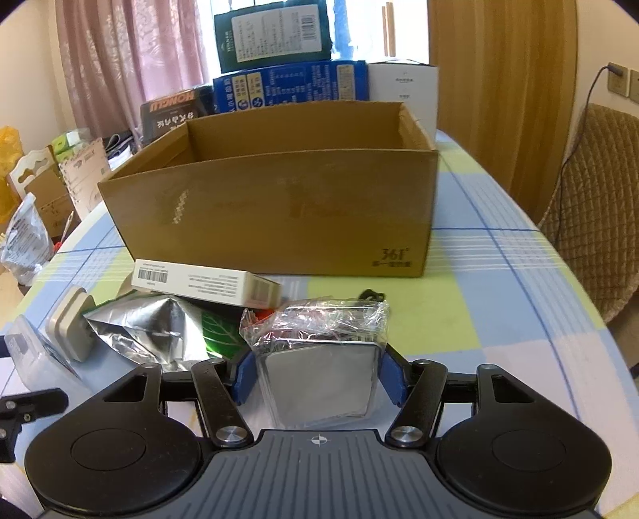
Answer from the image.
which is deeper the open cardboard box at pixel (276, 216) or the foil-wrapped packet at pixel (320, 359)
open cardboard box
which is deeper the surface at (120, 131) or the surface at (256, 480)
surface at (120, 131)
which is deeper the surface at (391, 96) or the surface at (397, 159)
surface at (391, 96)
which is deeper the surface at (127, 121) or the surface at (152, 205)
surface at (127, 121)
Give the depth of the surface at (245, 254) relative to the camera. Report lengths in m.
0.288
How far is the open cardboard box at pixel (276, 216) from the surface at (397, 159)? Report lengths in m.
0.112
